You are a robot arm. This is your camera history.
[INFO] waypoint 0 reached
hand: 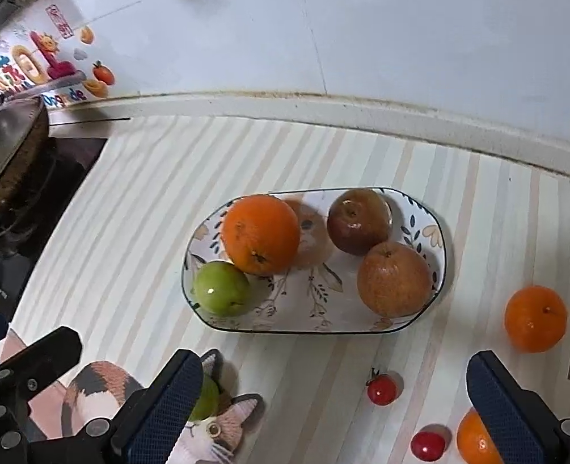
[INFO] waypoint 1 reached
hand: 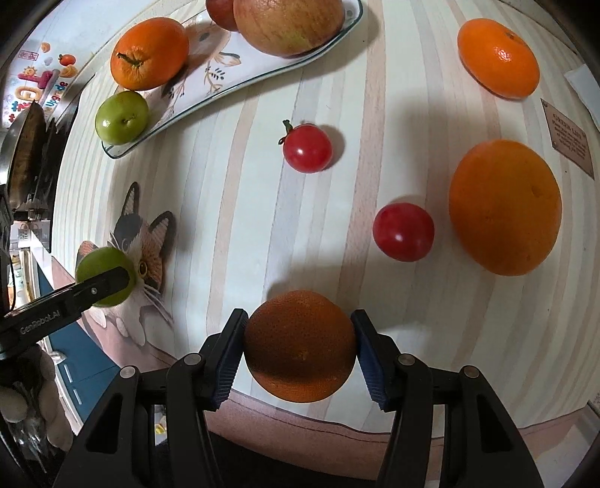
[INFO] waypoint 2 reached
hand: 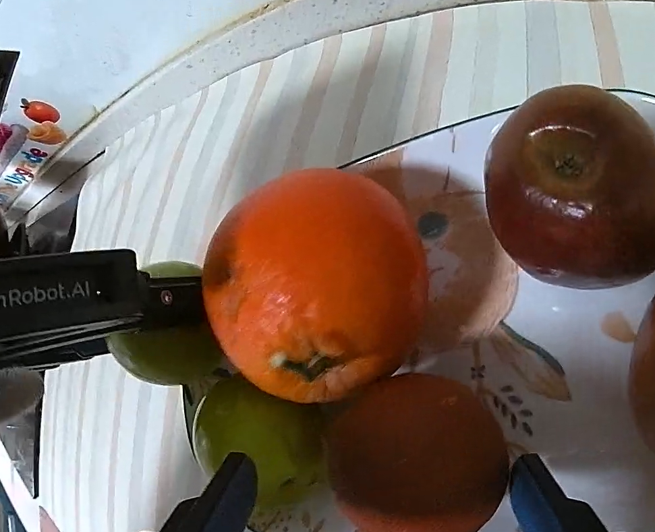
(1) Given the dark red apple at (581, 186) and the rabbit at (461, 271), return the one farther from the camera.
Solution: The rabbit, it's more distant.
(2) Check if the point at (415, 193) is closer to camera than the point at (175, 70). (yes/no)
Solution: yes
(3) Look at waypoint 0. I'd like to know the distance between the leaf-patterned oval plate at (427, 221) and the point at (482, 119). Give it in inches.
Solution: I get 6.3 inches.
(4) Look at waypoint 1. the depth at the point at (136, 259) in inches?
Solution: Looks like 7.2 inches.
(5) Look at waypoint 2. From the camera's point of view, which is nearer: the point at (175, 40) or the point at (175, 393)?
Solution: The point at (175, 393) is nearer the lens.
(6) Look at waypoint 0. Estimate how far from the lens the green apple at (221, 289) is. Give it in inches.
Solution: I'd estimate 12.9 inches.
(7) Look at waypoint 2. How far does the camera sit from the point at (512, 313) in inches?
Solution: Around 5.7 inches.
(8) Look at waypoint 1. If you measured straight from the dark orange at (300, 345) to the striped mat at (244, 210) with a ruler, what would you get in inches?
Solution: 3.7 inches or so.
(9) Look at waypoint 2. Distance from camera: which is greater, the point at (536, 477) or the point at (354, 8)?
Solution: The point at (354, 8), it's more distant.
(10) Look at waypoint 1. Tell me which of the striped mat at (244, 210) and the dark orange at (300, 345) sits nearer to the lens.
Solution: The dark orange is the nearer one.
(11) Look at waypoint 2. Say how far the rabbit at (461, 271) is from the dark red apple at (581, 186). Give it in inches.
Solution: My estimate is 2.9 inches.
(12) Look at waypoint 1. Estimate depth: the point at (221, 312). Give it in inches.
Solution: Around 6.1 inches.
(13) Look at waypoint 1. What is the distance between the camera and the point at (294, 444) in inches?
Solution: I'd say 5.8 inches.
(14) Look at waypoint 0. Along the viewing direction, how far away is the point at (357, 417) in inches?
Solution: Approximately 11.2 inches.
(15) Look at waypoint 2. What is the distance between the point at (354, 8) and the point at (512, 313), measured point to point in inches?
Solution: Best guess: 9.0 inches.
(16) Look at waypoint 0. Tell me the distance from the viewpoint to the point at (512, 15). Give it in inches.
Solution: Looks like 9.2 inches.
